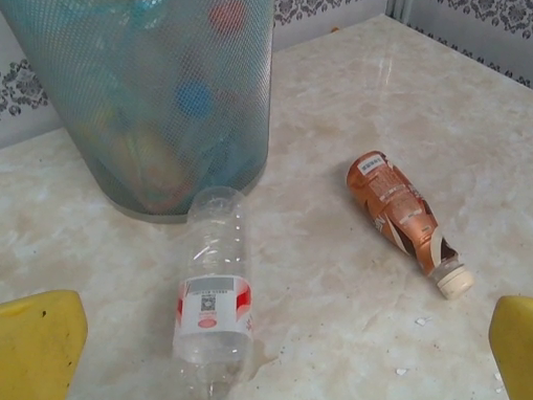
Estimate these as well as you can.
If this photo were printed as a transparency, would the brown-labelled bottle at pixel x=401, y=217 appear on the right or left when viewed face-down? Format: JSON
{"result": "left"}

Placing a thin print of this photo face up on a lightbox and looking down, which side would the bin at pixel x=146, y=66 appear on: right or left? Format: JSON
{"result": "left"}

